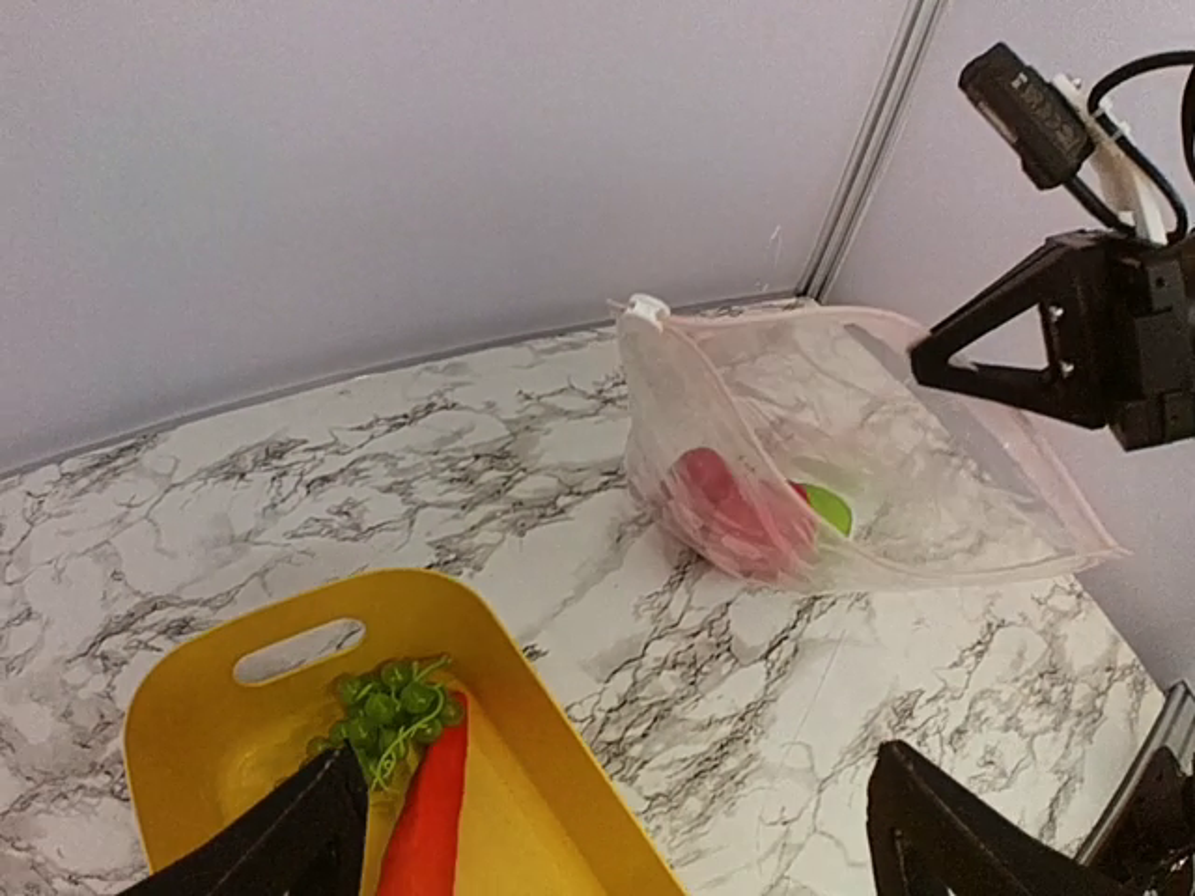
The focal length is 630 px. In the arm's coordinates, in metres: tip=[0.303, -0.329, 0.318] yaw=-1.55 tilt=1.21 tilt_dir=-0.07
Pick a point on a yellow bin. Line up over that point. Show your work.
Yellow bin: pixel (213, 742)
Spot straight below the gripper: below the image
Gap right in the image ≈ -0.187 m
Gap up in the image ≈ 0.063 m
Image right, in the arm's axes = (cos(yaw), sin(yaw)) = (cos(-1.55), sin(-1.55)) = (0.021, -1.000)
Image up, in the arm's axes = (-sin(yaw), cos(yaw)) = (1.000, 0.021)
Move = gap right · image right + gap up · image up = -0.187 · (0.021, -1.000) + 0.063 · (1.000, 0.021) = (0.059, 0.188) m
New position = tip + move = (0.303, -0.329) + (0.059, 0.188) = (0.362, -0.141) m
Length of the move = √(0.059² + 0.188²) = 0.197 m
Lined up to begin with (within 0.02 m)? 0.197 ≥ 0.02, so no
